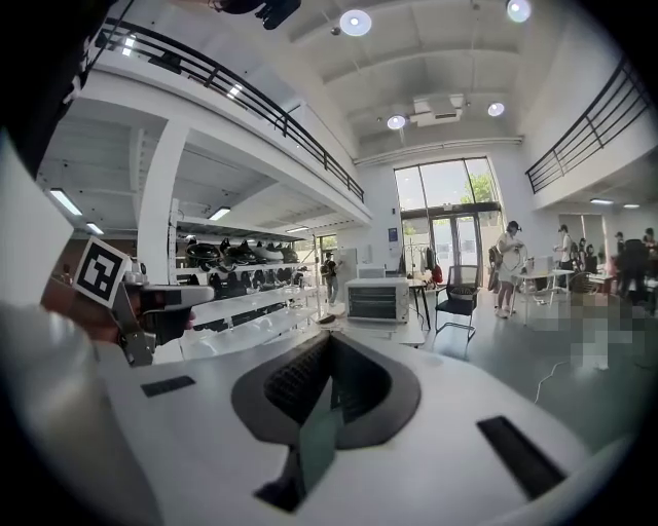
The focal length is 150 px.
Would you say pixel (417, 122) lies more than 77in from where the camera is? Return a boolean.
True
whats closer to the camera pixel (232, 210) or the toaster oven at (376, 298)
The toaster oven at (376, 298)
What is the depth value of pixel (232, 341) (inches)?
59.0in
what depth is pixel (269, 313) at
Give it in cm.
245.9cm
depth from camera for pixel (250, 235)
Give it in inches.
80.0in
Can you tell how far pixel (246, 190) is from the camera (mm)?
2691mm
